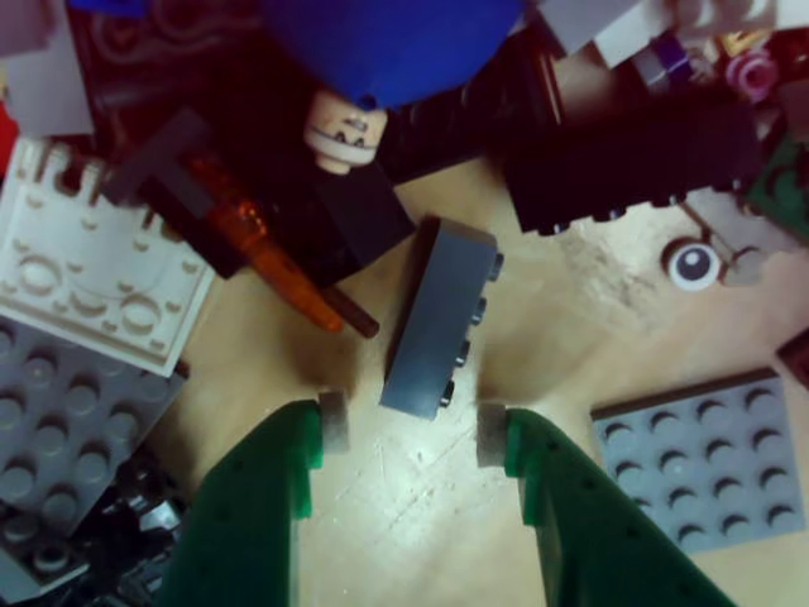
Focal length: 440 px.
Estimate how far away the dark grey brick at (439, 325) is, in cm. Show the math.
Real size ≈ 5.3 cm
Endpoints: (417, 415), (465, 225)
Size in pixels = sqrt((465 - 417)^2 + (415 - 225)^2) = 196 px
Distance = focal length * real size / size in pixels = 440 * 5.3 / 196 = 11.9 cm
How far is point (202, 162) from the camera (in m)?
0.092
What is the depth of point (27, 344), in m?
0.110
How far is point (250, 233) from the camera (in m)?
0.094
